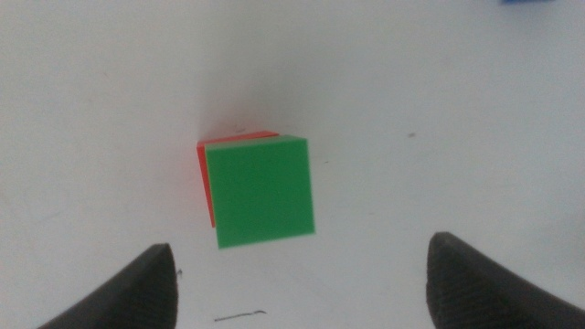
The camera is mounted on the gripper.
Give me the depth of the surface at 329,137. Estimated at 30.5cm.
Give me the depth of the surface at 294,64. Estimated at 29.6cm.
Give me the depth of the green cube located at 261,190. Estimated at 18.1cm.
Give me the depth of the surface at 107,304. Estimated at 8.5cm.
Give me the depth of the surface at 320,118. Estimated at 30.3cm.
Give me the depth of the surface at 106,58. Estimated at 26.4cm.
